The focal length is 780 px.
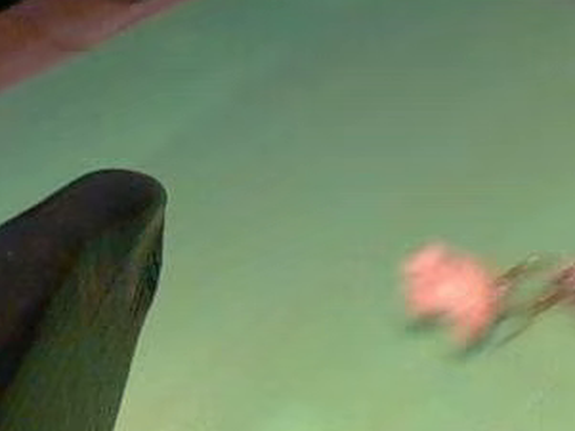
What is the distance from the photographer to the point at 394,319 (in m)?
0.348

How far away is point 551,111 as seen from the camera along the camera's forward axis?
1.431 feet

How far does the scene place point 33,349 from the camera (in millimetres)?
67

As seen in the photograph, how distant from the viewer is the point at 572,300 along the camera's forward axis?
0.335m

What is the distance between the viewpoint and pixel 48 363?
70 millimetres

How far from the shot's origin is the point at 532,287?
344mm

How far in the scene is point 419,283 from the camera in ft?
1.143
